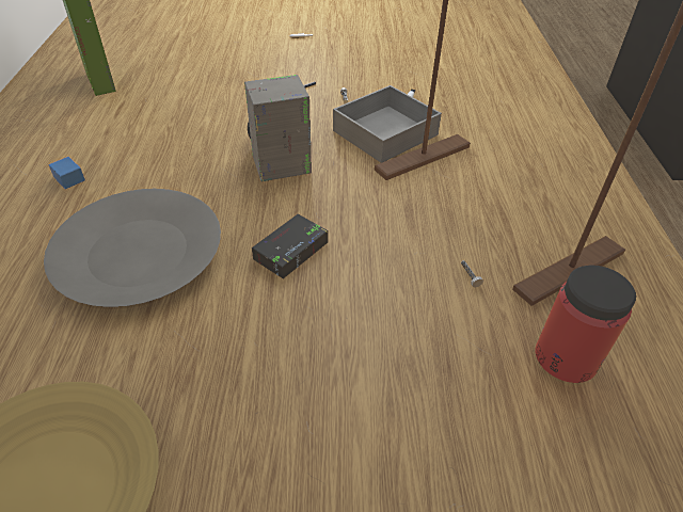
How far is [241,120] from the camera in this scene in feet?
3.04

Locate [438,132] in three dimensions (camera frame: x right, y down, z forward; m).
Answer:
(0.154, -0.197, 0.897)

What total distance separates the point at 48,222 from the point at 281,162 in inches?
12.81

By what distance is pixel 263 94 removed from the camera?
0.74 metres

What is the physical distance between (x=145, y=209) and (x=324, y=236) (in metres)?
0.25

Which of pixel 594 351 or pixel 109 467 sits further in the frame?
pixel 594 351

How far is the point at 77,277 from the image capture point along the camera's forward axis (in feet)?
2.13

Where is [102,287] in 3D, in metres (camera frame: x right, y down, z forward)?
(-0.280, 0.037, 0.645)

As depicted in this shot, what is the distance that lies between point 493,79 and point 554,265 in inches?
19.40

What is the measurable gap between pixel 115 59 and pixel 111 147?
32.1cm

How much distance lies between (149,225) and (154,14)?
0.74 m

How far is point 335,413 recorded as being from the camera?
54.3 centimetres

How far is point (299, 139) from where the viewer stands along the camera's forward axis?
776 mm

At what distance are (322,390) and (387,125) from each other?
50.6cm

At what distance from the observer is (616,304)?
0.50 metres

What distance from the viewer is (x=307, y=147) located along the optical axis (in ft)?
2.59

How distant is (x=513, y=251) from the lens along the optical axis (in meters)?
0.71

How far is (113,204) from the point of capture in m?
0.74

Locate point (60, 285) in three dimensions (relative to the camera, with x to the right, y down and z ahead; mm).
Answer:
(-323, 34, 629)
